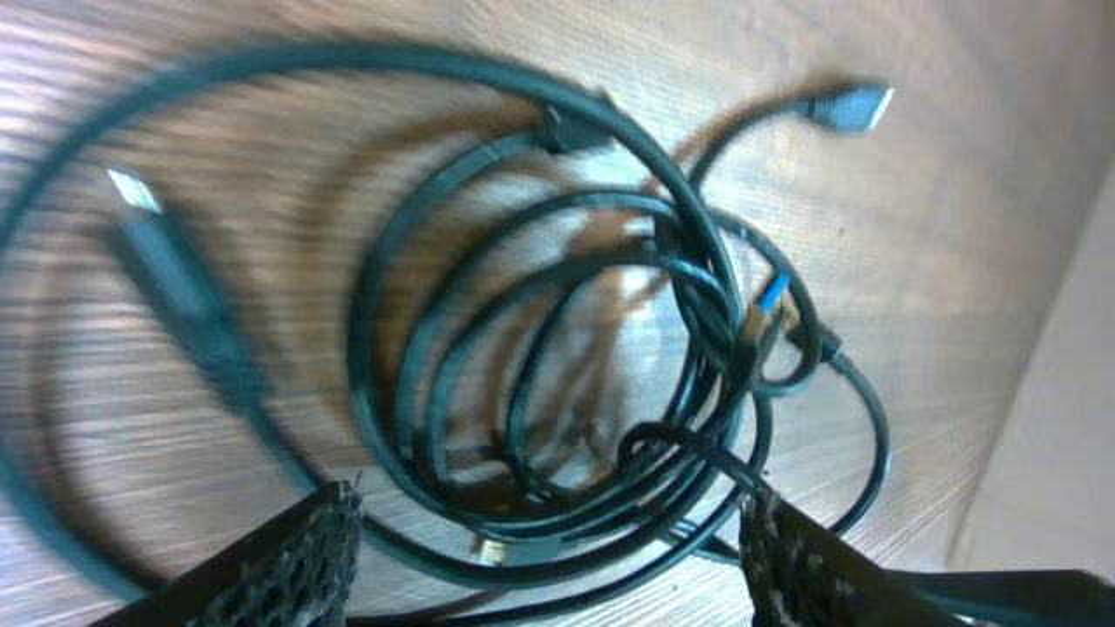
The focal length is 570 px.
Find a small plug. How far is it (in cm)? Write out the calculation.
Pixel: (845, 110)
Endpoints: (846, 86), (846, 131)
Size in pixels = 131 − 86 = 45 px
Real size ≈ 1.9 cm
Distance from the camera = focal length × real size ÷ size in pixels = 570 × 1.9 ÷ 45 = 24.1 cm
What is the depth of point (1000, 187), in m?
0.426
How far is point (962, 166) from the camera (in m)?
0.359
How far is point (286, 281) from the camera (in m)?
0.117
